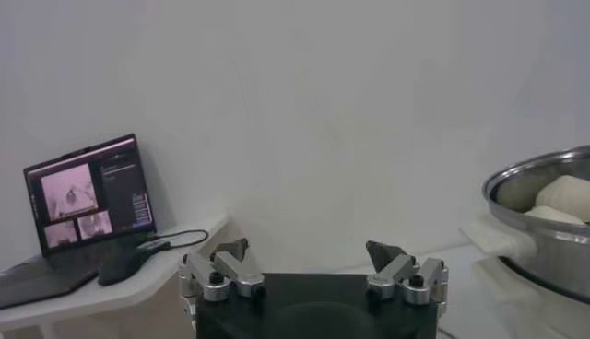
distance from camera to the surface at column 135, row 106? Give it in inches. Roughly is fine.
30 in.

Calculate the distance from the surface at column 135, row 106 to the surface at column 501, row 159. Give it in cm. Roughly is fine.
86 cm.

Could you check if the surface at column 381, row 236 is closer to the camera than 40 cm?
No.

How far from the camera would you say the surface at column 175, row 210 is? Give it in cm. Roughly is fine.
78 cm.

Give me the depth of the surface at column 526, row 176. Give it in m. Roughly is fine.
0.43 m.

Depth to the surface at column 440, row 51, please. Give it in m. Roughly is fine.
0.63 m.

